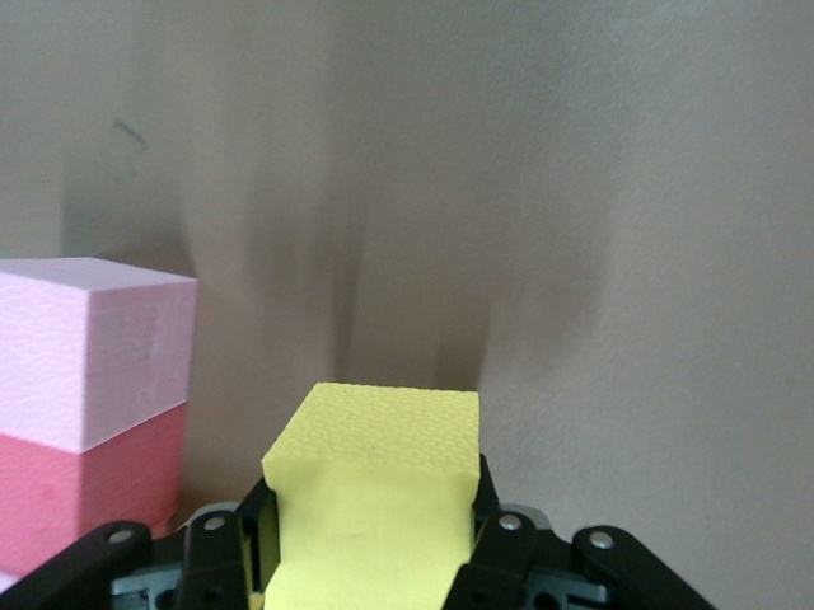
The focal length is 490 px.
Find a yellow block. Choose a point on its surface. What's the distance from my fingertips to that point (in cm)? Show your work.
Where the fingertips would meet: pixel (380, 496), depth: about 16.4 cm
Yellow block: pixel (372, 469), depth: about 12.7 cm
Forward = object depth - fingertip depth = 12.7 - 16.4 = -3.7 cm
Right of the fingertips: about 0.0 cm
Down from the fingertips: about -2.1 cm
Total distance = sqrt(forward^2 + right^2 + down^2) = sqrt((-3.7)^2 + 0.0^2 + (-2.1)^2) = 4.3 cm
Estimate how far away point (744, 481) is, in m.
0.189
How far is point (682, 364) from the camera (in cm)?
18.8
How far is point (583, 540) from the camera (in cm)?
10.9
